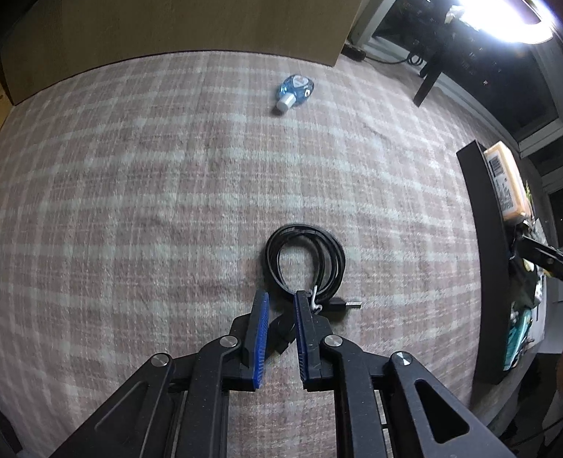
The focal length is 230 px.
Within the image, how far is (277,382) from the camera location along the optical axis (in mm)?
127

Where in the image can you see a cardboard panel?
(174, 25)

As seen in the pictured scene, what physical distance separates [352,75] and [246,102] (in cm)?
15.8

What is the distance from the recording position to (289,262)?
0.151 meters

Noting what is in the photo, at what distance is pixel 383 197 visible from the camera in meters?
0.186

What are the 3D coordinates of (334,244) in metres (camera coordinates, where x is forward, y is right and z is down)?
(0.156, 0.037, 0.011)

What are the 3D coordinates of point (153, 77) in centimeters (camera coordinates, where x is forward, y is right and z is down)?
(16.8, -13.3, -15.9)

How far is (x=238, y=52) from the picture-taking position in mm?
201

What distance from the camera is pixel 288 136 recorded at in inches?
7.05

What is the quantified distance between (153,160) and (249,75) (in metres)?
0.131

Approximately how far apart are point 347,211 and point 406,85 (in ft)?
0.918

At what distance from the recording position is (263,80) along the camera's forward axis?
19.4 centimetres

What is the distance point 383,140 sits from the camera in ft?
0.679

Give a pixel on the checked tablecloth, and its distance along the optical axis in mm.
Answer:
[138, 208], 136 mm

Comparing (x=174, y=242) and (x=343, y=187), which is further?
(x=343, y=187)

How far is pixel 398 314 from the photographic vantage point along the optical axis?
16.0cm

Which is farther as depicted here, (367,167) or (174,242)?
(367,167)

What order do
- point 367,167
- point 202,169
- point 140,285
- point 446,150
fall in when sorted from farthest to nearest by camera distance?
point 446,150 → point 367,167 → point 202,169 → point 140,285

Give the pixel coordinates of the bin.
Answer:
(484, 246)

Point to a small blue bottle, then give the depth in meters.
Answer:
(295, 88), 0.180 meters

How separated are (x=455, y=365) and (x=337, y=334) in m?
0.176

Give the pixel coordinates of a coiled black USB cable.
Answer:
(303, 261)
